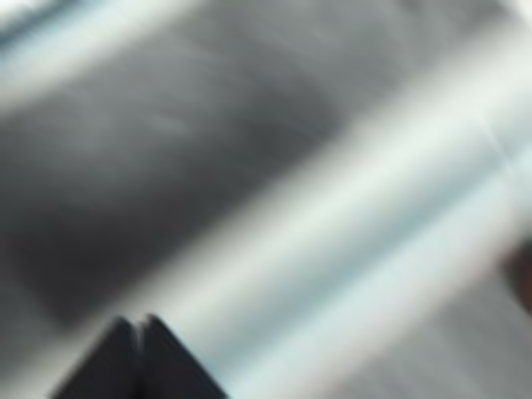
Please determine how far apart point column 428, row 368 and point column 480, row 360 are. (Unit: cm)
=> 2.1 centimetres
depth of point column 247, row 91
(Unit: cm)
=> 37.2 centimetres
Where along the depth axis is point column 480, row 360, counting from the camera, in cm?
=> 37.1 centimetres
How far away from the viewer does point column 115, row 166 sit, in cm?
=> 35.1 centimetres
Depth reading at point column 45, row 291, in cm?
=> 33.3 centimetres
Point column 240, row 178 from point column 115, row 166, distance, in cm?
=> 5.0 centimetres
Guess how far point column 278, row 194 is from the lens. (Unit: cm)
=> 36.5 centimetres
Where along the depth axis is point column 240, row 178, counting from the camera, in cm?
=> 36.2 centimetres
